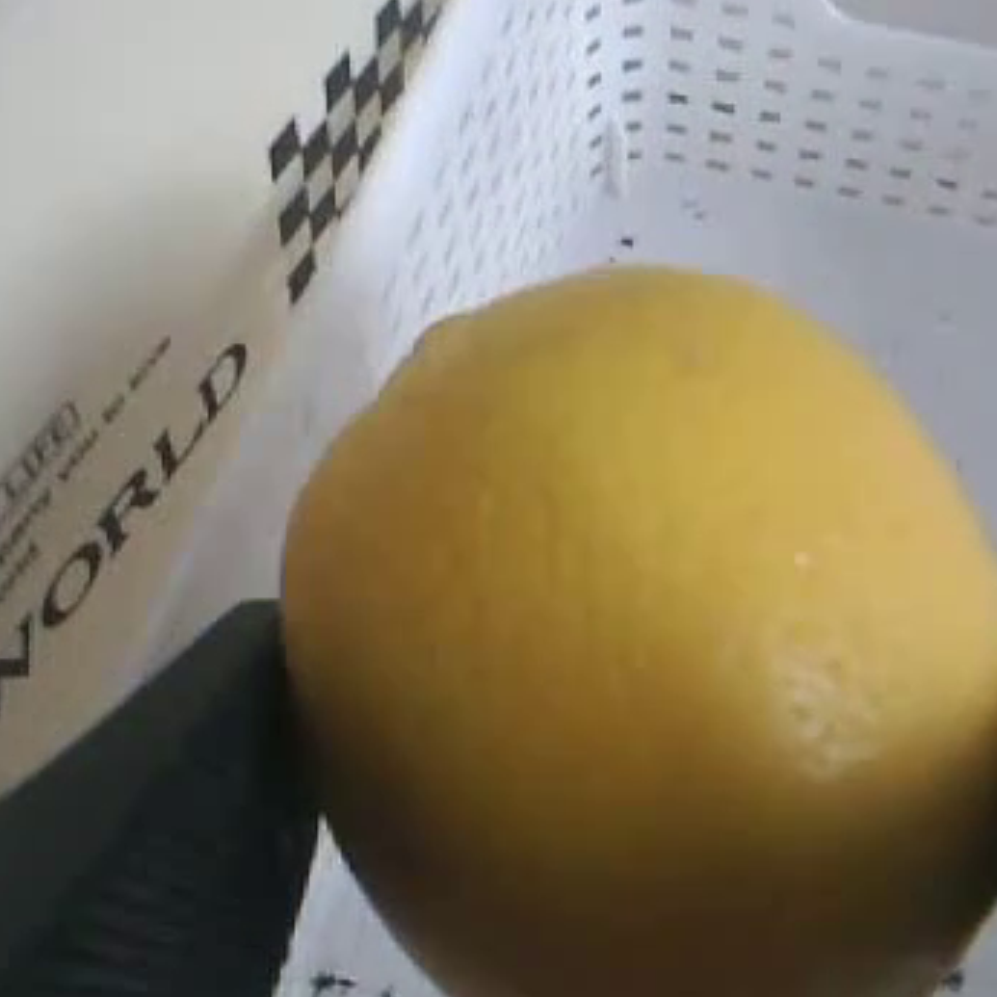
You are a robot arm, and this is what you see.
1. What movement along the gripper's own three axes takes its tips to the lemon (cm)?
Left: 0.2 centimeters / up: 2.2 centimeters / back: 2.4 centimeters
